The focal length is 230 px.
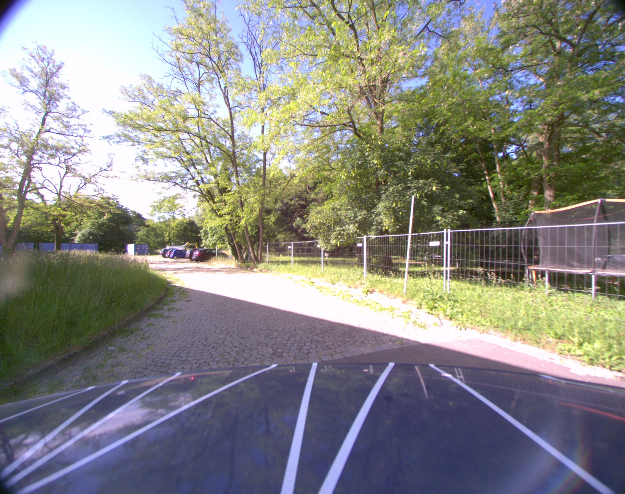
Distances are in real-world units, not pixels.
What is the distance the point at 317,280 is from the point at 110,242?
67.5 metres

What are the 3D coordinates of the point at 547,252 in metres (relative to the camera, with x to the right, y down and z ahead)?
(7.14, 0.16, 6.78)

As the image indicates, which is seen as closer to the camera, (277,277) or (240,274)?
(277,277)

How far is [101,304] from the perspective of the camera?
4937mm

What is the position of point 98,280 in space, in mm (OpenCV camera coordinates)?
(-4787, 760, 5160)

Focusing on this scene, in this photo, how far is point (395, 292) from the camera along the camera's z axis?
6.90 metres

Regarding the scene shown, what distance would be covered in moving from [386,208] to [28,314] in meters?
8.43

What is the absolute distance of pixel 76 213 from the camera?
82.2 ft

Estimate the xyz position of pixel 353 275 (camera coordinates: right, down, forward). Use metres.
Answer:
(2.07, 1.41, 11.19)

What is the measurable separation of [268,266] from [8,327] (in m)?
13.3

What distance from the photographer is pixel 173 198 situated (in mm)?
19141

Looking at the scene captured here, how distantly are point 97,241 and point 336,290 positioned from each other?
69.3 metres

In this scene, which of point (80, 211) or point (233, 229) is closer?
point (233, 229)

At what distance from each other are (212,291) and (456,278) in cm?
1148

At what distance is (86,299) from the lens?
4.97m

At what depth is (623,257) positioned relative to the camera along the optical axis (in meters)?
5.29

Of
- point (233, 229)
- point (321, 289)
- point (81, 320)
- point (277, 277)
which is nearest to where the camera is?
point (81, 320)

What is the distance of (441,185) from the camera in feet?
28.9

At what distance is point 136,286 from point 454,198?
11.1 meters

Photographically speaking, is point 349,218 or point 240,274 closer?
point 349,218

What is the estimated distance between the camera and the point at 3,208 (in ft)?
47.5

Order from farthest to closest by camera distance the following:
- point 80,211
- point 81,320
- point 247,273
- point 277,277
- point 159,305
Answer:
point 80,211
point 247,273
point 277,277
point 159,305
point 81,320

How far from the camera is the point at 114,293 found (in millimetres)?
5533
